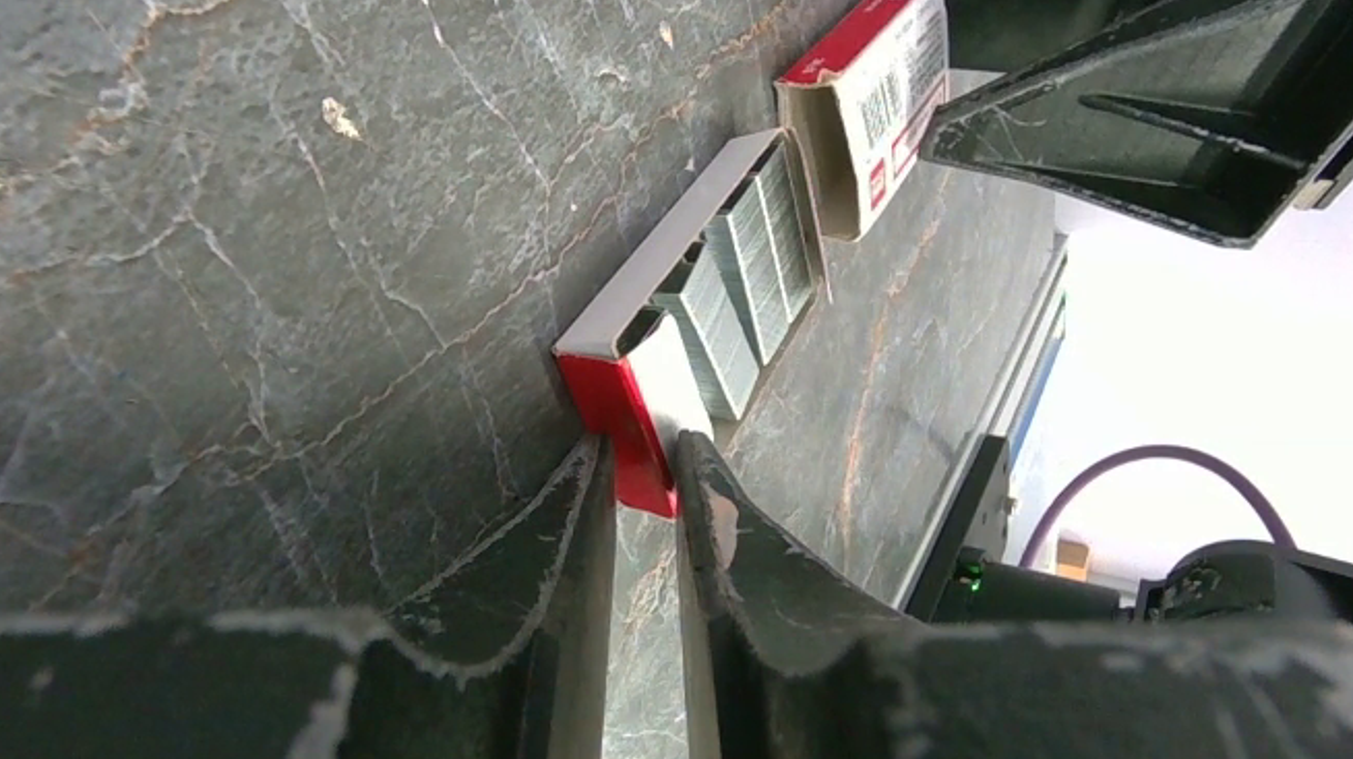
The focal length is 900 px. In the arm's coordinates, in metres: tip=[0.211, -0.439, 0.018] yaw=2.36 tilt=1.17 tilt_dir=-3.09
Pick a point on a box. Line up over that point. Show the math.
Box: at (867, 85)
Where the gripper would land: (597, 446)
Gap right in the picture: about 0.071 m
Gap up in the picture: about 0.068 m
Picture right, in the arm's axes = (cos(yaw), sin(yaw)) = (cos(2.36), sin(2.36)) = (-0.710, 0.704)
Picture up, in the arm's axes = (-sin(yaw), cos(yaw)) = (-0.704, -0.710)
Move = gap right * picture right + gap up * picture up = 0.071 * (-0.710, 0.704) + 0.068 * (-0.704, -0.710) = (-0.098, 0.002) m
Target = tip + move = (0.211, -0.439) + (-0.098, 0.002) = (0.113, -0.437) m
Length of the move = sqrt((-0.098)^2 + 0.002^2) = 0.098 m
Lined up already (within 0.02 m)? 0.098 >= 0.02, so no
